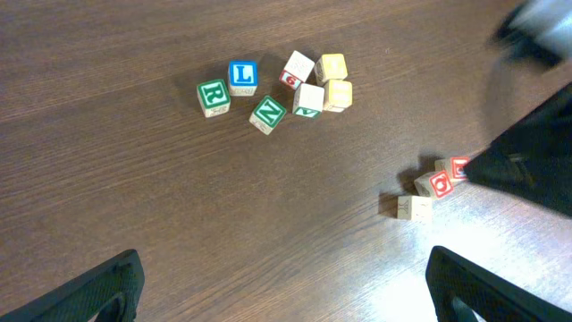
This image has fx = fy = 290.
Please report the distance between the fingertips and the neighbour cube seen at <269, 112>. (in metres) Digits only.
0.256
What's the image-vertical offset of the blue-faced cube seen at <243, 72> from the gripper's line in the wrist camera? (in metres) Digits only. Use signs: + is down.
-0.017
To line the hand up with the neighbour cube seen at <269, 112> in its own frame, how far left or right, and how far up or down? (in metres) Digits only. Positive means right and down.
-0.020, 0.024
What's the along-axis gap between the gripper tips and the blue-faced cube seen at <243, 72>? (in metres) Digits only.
0.273
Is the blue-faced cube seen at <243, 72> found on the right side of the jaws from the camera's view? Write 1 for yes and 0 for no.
0
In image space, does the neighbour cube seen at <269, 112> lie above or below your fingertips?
above
